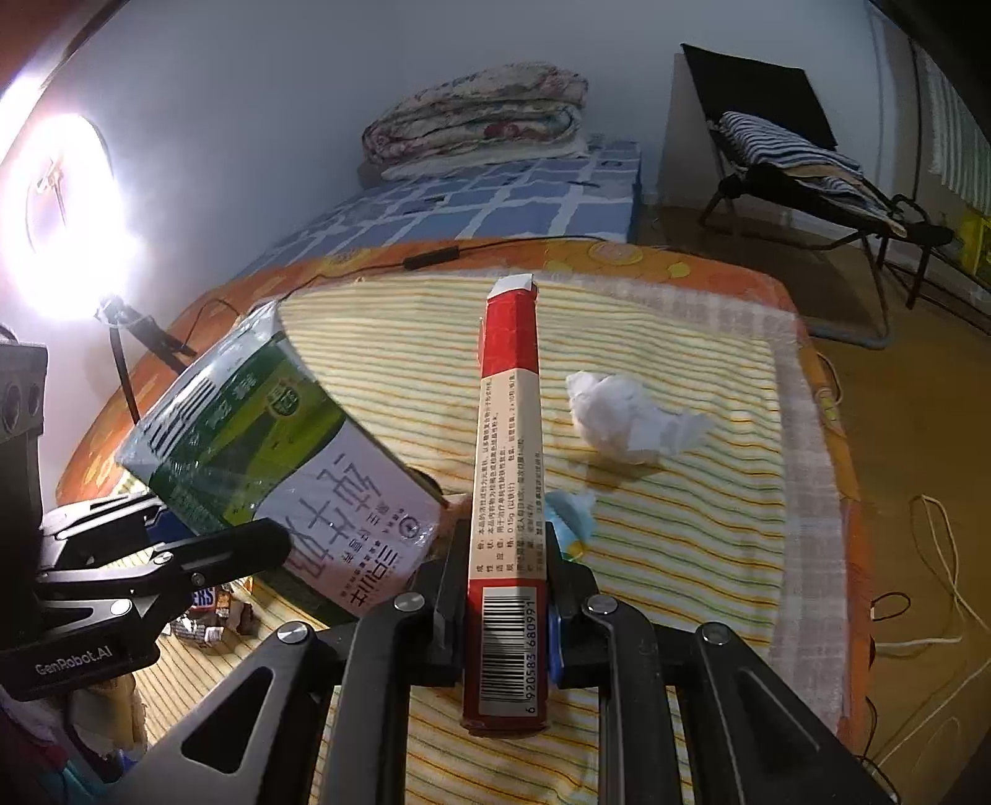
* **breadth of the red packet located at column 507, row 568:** 1.7 centimetres
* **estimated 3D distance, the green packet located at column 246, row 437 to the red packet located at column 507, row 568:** 10.4 centimetres
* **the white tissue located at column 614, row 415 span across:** 3.8 centimetres
